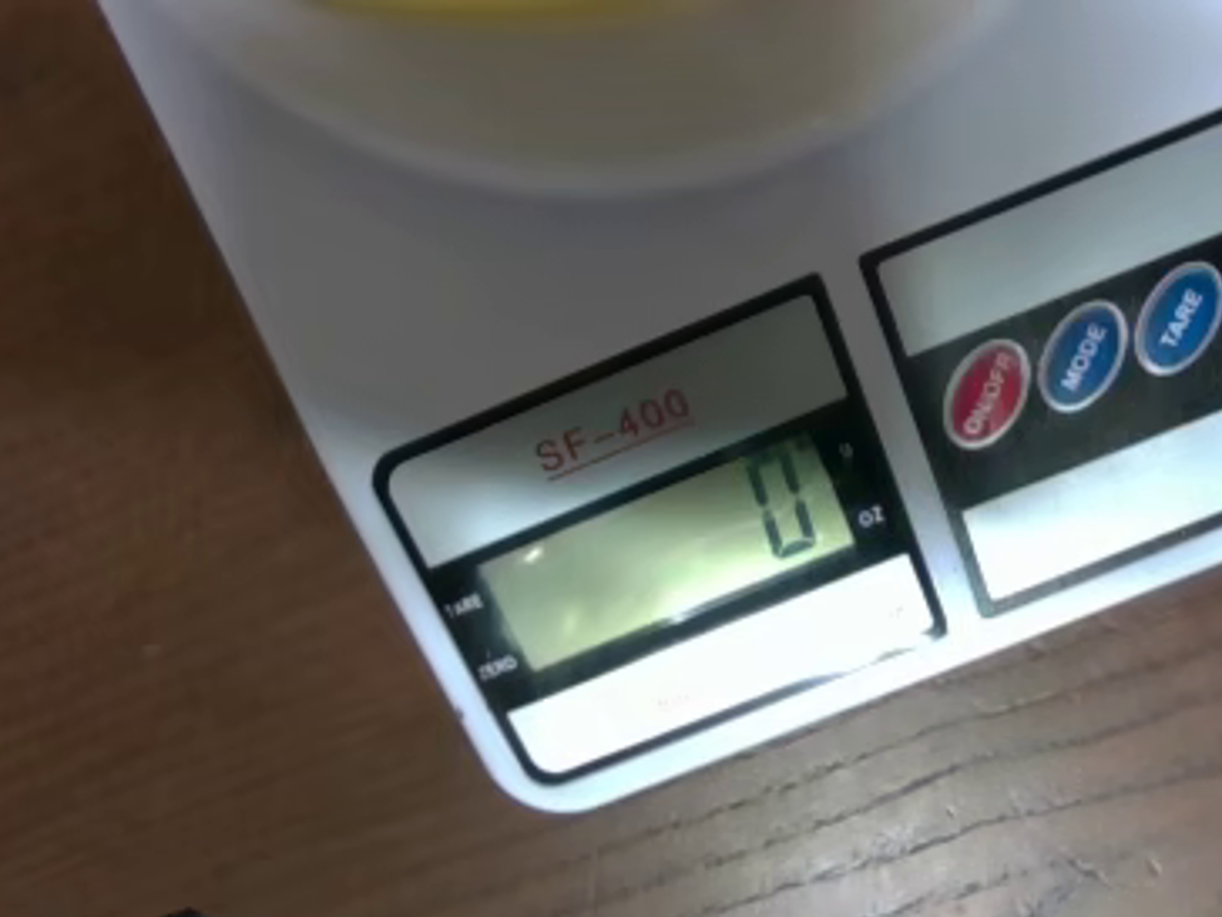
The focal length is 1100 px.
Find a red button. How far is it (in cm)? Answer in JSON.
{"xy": [985, 391], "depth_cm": 15.3}
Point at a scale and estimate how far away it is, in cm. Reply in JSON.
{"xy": [793, 398], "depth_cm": 15.2}
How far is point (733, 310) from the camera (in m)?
0.148
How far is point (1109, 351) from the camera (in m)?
0.152
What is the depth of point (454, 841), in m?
0.187
